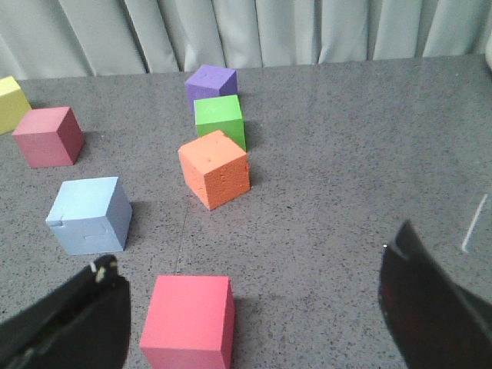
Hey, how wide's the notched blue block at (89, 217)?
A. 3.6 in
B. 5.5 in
A. 3.6 in

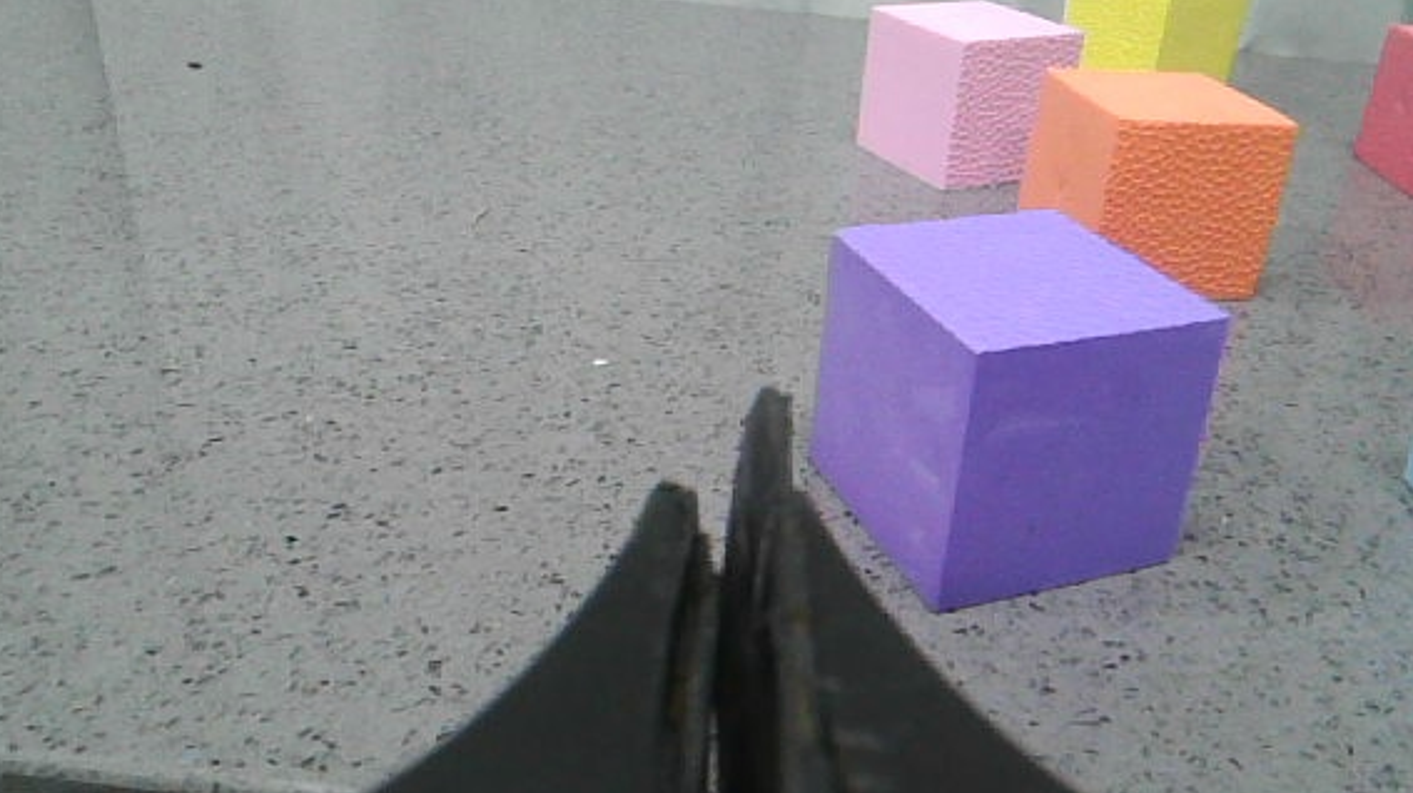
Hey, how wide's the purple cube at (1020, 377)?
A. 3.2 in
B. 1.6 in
A. 3.2 in

